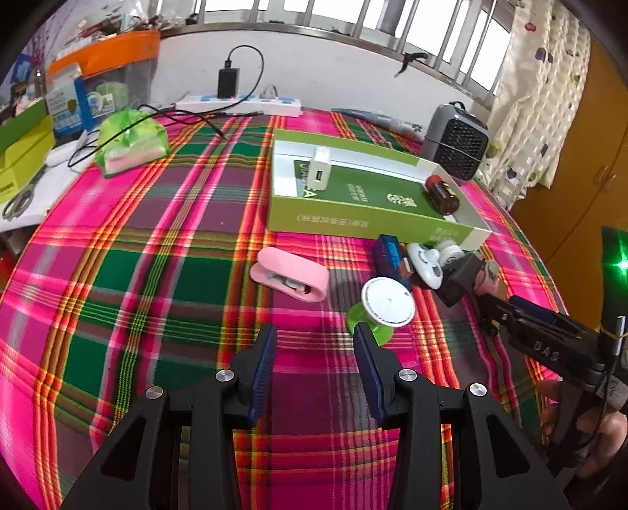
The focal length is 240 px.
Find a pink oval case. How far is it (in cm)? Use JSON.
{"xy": [291, 277], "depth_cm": 14.2}
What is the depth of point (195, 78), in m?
0.43
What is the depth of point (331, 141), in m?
0.27
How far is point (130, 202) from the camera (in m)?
0.18
